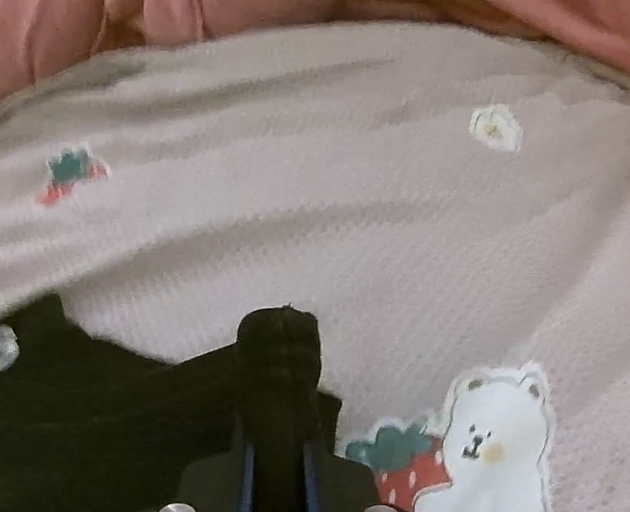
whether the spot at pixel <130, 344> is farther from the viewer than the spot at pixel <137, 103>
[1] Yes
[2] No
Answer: [2] No
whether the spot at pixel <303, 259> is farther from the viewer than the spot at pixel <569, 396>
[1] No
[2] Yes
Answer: [2] Yes
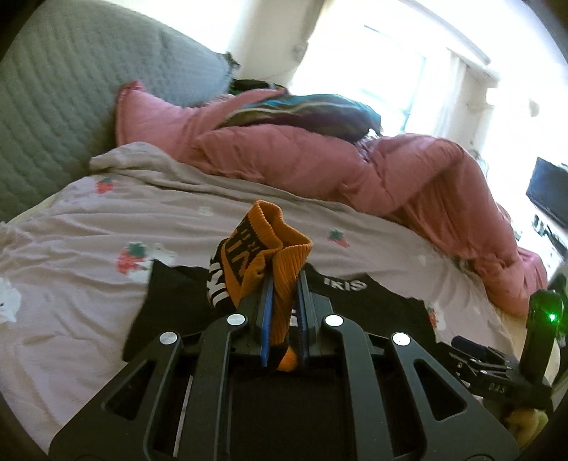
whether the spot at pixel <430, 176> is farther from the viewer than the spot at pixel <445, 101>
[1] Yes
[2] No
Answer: [2] No
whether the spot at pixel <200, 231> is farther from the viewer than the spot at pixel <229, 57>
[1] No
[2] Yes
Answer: [1] No
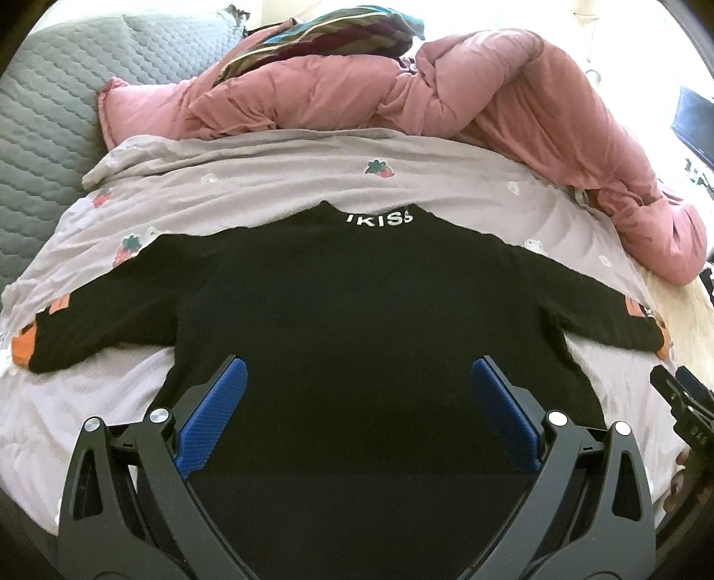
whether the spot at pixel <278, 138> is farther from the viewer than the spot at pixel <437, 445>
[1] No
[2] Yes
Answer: [2] Yes
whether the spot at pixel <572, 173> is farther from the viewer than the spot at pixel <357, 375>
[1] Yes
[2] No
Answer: [1] Yes
